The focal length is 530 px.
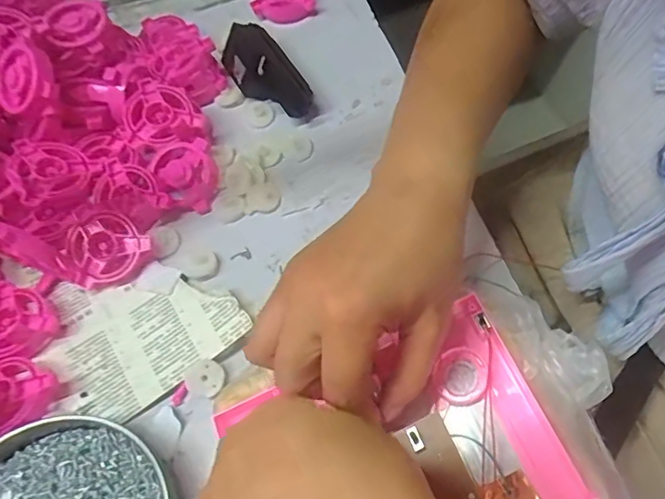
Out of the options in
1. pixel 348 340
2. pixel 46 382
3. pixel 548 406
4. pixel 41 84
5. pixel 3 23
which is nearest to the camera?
pixel 348 340

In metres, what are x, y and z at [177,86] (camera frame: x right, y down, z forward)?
(-0.115, -0.126, 0.447)

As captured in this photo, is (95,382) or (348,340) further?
(95,382)

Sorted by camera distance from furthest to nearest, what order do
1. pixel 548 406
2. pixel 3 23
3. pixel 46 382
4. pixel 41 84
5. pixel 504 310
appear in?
1. pixel 3 23
2. pixel 41 84
3. pixel 46 382
4. pixel 504 310
5. pixel 548 406

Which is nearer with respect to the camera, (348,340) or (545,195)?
(348,340)

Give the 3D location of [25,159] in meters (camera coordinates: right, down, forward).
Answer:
(-0.208, -0.062, 0.422)

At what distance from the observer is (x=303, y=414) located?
21.4cm

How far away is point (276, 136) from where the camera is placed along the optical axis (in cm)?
44.3

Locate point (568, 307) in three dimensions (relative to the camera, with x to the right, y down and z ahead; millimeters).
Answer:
(186, 46, 388)

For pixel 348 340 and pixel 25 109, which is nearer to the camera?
pixel 348 340

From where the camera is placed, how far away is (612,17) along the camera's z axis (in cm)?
26.0

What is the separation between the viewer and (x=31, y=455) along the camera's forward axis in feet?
1.120

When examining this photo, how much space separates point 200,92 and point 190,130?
0.052m

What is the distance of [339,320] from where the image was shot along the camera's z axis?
222mm

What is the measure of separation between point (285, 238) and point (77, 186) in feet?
0.489

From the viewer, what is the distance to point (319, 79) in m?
0.458

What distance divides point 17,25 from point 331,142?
9.69 inches

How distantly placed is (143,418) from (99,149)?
0.209 m

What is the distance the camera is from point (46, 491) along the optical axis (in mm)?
328

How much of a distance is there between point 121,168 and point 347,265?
0.807 feet

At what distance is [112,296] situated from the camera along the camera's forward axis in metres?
0.397

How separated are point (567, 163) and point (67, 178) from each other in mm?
410

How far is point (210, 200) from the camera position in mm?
422
